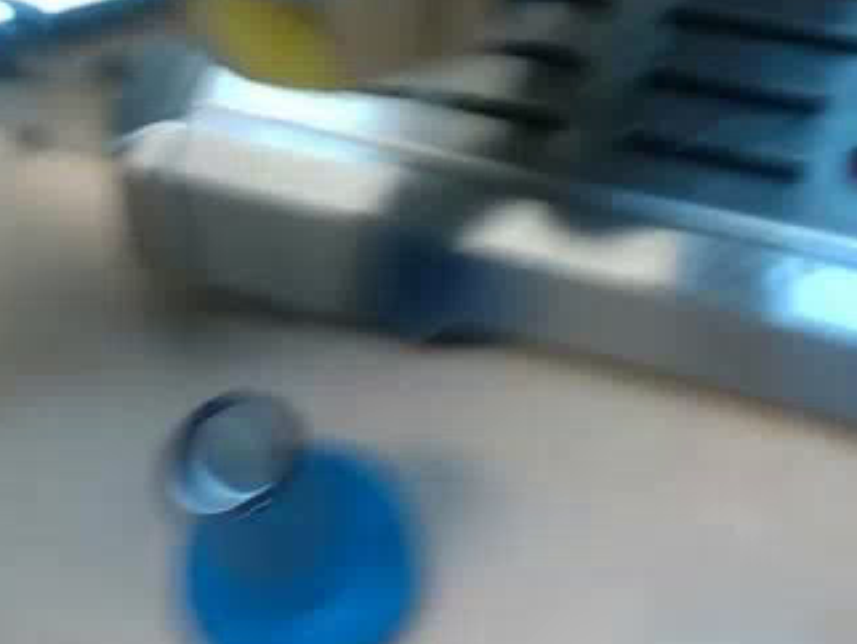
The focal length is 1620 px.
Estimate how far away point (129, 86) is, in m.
0.36
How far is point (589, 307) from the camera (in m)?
0.32
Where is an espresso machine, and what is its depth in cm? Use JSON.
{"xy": [831, 110], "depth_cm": 31.8}
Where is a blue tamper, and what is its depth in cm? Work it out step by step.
Location: (299, 578)
Opposite edges: (184, 554), (408, 522)
Span in the image = √((408 − 184)² + (554 − 522)²) = 226 px
Real span ≈ 4.7 cm
Depth = focal length × real span / span in the image = 1620 × 4.7 / 226 = 33.7 cm
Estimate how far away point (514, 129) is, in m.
0.33
